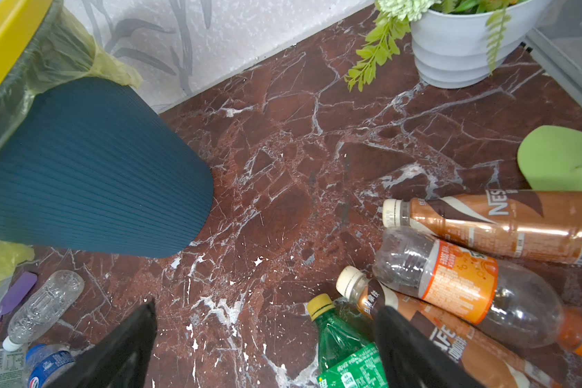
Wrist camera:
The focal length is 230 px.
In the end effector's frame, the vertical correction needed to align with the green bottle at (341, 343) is 0.159 metres down.
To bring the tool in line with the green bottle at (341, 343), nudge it right.
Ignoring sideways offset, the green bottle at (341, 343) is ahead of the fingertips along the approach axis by 0.084 metres.
